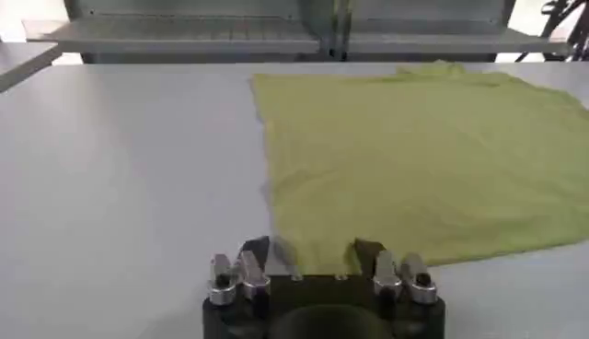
- How far back from the lens is pixel (556, 184) in inches? Leave out the unit.
= 12.3
- Which is nearer to the camera, would you say: pixel (169, 251) or pixel (89, 191)?
= pixel (169, 251)
- How much distance separates the camera from pixel (317, 54) in inches? Leave out the unit.
= 42.5
